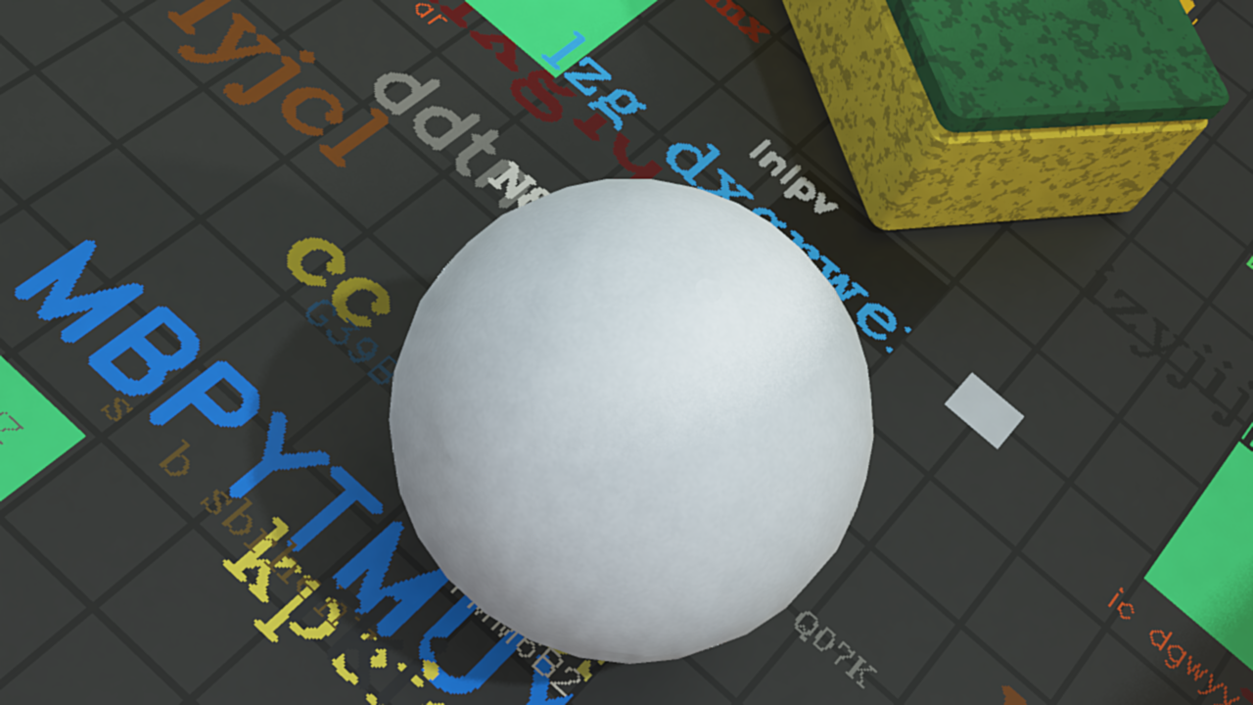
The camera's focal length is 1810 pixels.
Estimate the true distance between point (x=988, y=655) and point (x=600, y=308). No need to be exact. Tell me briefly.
Approximately 10 cm.

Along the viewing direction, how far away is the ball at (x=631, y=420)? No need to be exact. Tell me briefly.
Somewhere near 22 cm.

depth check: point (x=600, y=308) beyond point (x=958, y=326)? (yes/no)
No.

